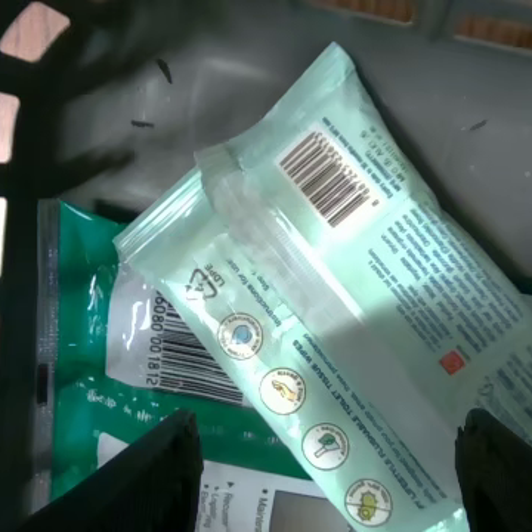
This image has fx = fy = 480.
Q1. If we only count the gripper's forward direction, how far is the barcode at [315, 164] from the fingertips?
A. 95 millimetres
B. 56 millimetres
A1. B

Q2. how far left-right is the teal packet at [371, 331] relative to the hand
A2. right: 12 millimetres

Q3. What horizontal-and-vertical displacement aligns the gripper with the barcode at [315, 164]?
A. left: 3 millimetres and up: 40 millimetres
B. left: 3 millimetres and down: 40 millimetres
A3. A

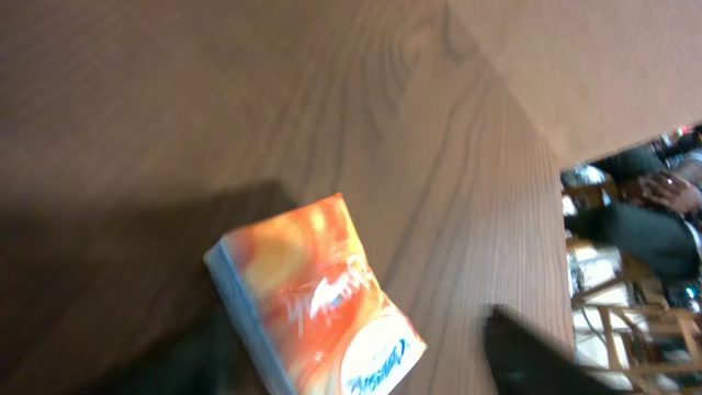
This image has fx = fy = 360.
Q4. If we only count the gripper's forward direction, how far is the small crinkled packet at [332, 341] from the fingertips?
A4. 11 millimetres

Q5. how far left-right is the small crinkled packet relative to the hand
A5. left: 6 millimetres

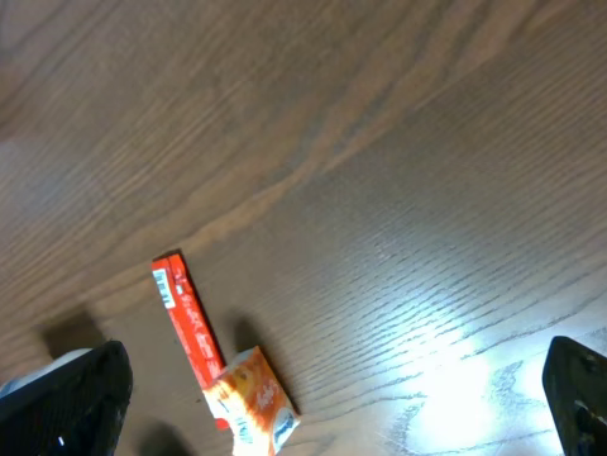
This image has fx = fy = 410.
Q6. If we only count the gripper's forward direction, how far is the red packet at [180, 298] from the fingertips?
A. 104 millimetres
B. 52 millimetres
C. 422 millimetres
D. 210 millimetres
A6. D

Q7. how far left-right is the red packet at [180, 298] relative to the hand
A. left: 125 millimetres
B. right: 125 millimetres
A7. A

